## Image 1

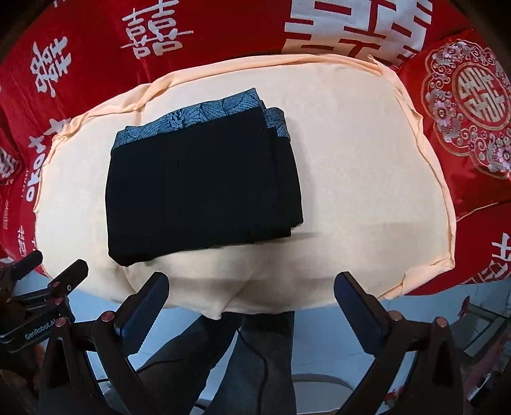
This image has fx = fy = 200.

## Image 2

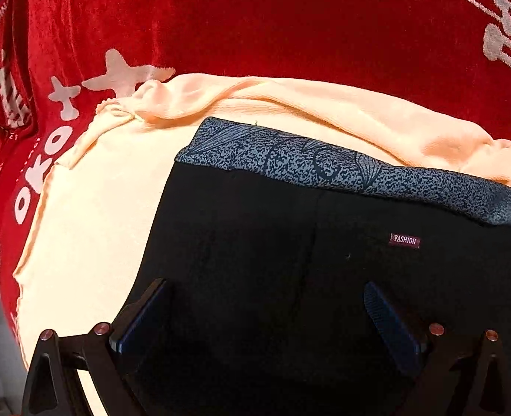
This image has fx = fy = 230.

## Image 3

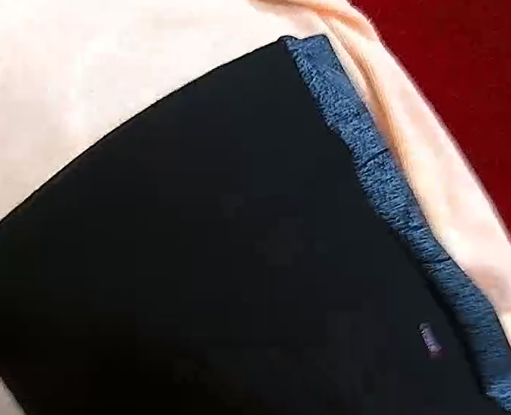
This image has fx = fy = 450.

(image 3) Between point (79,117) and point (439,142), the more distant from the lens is point (439,142).
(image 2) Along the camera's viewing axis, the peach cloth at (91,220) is eighteen centimetres out.
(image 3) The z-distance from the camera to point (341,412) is seventeen centimetres.
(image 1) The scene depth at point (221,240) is twenty-two centimetres.
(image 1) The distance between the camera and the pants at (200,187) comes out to twenty-two centimetres.
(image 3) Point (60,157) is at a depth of seventeen centimetres.
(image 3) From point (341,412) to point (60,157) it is fifteen centimetres.
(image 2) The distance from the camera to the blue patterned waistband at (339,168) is twelve centimetres.
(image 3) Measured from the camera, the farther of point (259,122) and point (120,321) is point (259,122).
